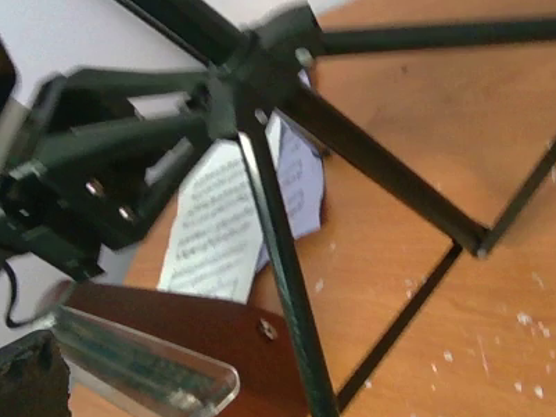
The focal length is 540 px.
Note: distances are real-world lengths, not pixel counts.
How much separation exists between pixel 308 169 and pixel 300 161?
0.025 meters

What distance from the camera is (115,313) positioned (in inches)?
14.95

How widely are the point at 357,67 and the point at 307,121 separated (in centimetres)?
37.2

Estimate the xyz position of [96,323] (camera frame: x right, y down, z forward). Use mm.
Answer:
(-119, 75, 369)

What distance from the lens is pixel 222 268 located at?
0.618 m

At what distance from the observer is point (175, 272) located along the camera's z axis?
0.703 m

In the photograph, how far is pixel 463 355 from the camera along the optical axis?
0.346m

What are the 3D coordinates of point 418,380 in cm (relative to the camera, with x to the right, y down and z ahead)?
(9.4, 11.5, 36.4)

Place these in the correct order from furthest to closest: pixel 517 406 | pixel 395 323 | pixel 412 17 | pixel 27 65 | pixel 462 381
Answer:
pixel 27 65, pixel 412 17, pixel 395 323, pixel 462 381, pixel 517 406

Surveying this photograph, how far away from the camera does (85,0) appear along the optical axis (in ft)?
2.829

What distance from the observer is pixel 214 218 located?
2.258ft

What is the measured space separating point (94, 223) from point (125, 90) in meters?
0.067

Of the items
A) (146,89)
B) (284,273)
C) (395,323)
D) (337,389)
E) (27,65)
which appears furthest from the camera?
(27,65)

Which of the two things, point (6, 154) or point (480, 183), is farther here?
point (480, 183)

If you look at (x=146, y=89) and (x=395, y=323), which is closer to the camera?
(x=146, y=89)

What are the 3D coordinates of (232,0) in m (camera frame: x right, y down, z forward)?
(-0.068, -0.310, 0.797)

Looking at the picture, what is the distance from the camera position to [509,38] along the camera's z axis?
221mm

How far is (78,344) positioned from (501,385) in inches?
10.57

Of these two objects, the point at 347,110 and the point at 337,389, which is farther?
the point at 347,110

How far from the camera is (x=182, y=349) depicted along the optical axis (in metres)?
0.391

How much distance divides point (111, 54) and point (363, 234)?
60.8cm

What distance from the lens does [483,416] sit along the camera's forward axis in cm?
32.0

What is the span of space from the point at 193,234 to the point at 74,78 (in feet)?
1.463
